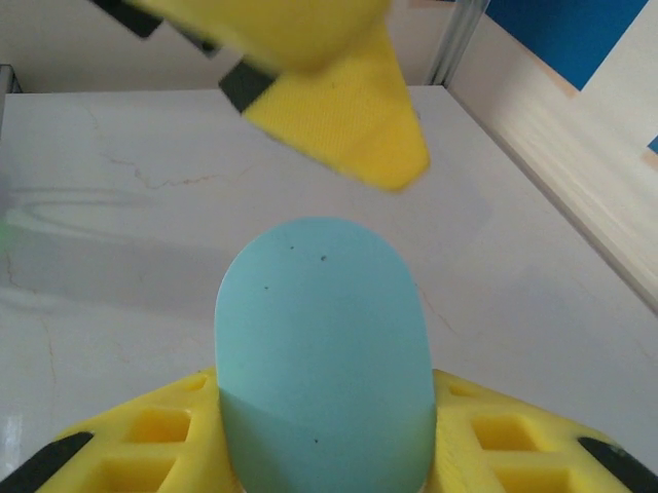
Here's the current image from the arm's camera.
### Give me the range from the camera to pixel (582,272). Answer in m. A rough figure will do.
about 0.52 m

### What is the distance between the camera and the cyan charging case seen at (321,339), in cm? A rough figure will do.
about 7 cm

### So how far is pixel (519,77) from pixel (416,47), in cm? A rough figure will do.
about 20 cm

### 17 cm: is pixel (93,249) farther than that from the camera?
yes

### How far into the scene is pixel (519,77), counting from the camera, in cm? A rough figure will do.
about 67 cm

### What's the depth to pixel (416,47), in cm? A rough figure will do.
about 76 cm

